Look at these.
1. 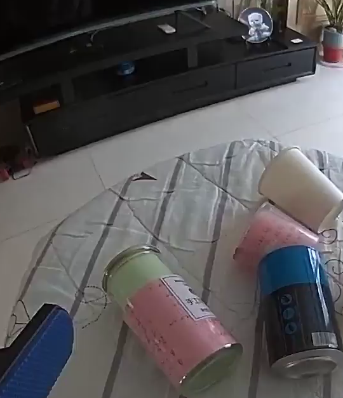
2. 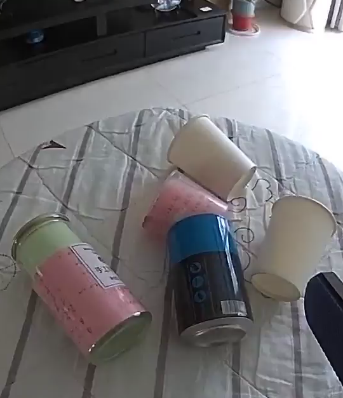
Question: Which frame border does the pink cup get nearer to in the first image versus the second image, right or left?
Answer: Right.

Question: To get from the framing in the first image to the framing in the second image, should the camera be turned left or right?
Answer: Right.

